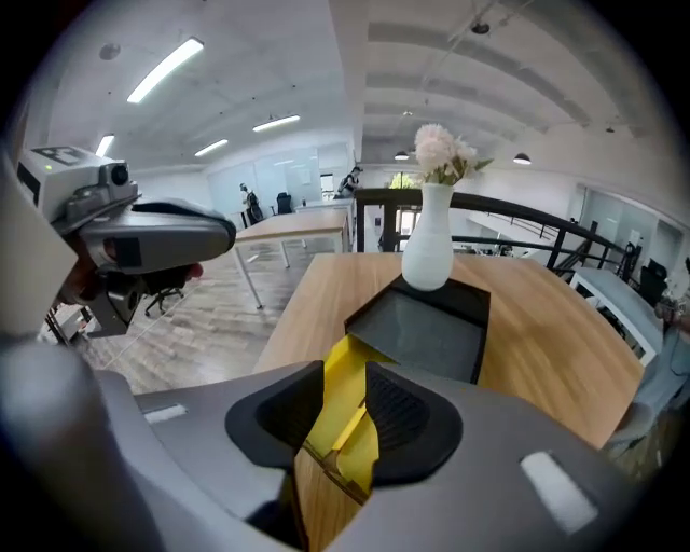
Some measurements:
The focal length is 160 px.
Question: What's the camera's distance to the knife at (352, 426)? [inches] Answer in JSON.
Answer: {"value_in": 6.6}

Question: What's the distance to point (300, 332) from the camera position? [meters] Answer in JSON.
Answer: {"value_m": 0.338}

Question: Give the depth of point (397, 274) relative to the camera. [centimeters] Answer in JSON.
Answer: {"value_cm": 52.2}

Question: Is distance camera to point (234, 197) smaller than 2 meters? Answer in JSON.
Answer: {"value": false}

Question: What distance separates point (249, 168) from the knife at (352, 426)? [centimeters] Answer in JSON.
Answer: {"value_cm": 628.8}

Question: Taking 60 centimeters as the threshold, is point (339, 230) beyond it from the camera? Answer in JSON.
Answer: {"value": true}

